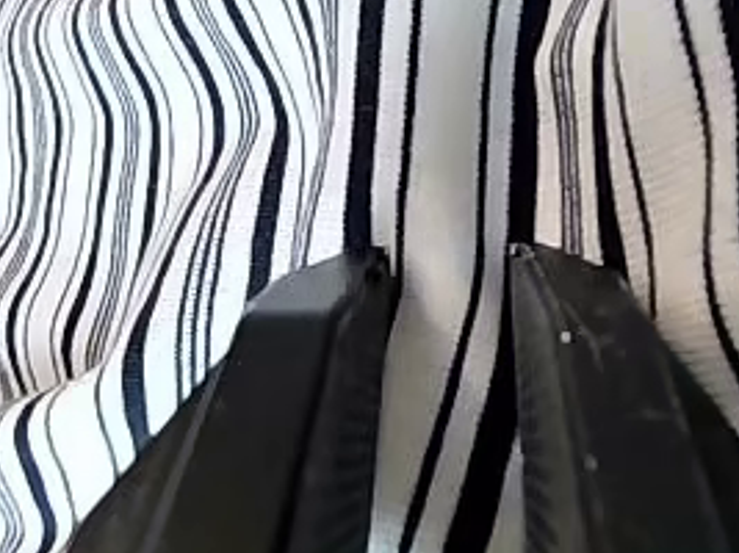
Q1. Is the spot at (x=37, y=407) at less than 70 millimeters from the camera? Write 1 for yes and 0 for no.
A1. 0

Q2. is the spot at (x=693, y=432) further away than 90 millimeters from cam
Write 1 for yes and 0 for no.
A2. 0

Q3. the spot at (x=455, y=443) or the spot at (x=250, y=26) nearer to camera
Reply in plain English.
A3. Comparing the spot at (x=455, y=443) with the spot at (x=250, y=26), the nearer to the camera is the spot at (x=455, y=443).

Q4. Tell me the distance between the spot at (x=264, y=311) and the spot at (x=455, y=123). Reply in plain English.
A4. The estimated distance from the spot at (x=455, y=123) to the spot at (x=264, y=311) is 42 millimeters.

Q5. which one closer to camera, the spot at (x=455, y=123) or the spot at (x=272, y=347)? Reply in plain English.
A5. Of the spot at (x=272, y=347) and the spot at (x=455, y=123), the one nearer the lens is the spot at (x=272, y=347).

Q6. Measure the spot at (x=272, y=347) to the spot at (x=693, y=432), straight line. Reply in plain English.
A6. The Euclidean distance from the spot at (x=272, y=347) to the spot at (x=693, y=432) measures 36 millimeters.

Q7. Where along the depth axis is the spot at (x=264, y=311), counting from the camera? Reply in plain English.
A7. Judging by eye, the spot at (x=264, y=311) is 82 millimeters from the camera.

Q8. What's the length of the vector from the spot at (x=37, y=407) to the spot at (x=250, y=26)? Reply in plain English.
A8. A straight line from the spot at (x=37, y=407) to the spot at (x=250, y=26) would be 69 millimeters long.

